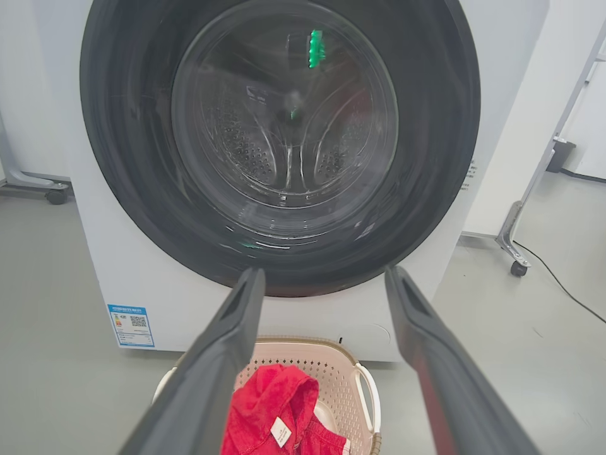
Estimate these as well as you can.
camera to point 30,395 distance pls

Around 46.0 cm

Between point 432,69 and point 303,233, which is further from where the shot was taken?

Point 303,233

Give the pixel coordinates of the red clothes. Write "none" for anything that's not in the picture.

268,404

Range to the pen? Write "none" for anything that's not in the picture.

none

